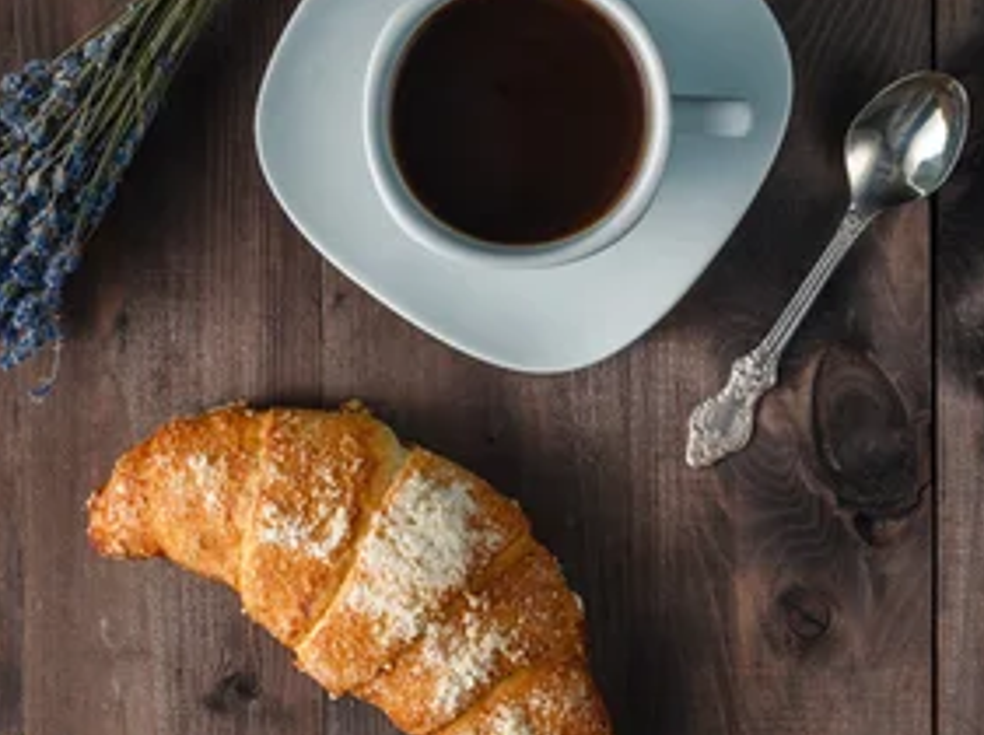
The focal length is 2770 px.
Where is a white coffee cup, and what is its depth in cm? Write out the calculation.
Location: (653, 89)
Edge pixels: (365, 117), (751, 117)
Size in the image = 751 − 365 = 386 px
Actual size ≈ 10.1 cm
Depth = focal length × actual size / size in the image = 2770 × 10.1 / 386 = 72.5 cm
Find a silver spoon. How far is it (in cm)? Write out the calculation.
Location: (873, 187)
Edge pixels: (695, 467), (947, 75)
Size in the image = √((947 − 695)² + (467 − 75)²) = 466 px
Actual size ≈ 13.2 cm
Depth = focal length × actual size / size in the image = 2770 × 13.2 / 466 = 78.5 cm
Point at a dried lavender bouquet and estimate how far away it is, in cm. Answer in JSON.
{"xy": [110, 82], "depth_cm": 77.2}
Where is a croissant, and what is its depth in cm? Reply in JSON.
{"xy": [383, 586], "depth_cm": 75.7}
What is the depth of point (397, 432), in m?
0.80
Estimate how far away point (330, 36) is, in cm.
76.3
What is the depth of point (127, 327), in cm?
80.1
